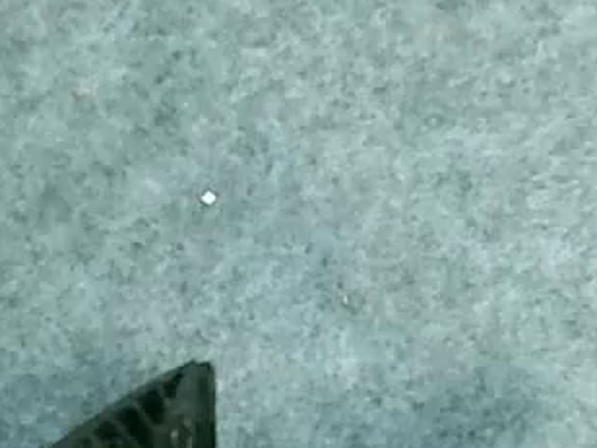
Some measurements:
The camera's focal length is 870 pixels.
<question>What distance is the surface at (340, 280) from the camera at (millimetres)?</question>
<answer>138 mm</answer>
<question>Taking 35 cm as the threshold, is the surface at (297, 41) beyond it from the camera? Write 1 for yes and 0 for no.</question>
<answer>0</answer>
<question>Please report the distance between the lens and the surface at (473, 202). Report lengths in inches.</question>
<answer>5.6 in</answer>
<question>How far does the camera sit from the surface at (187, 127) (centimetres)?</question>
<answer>14.0 cm</answer>
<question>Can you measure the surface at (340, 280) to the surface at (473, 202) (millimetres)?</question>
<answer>25 mm</answer>
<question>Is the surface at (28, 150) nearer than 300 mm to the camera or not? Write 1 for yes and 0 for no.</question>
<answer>1</answer>
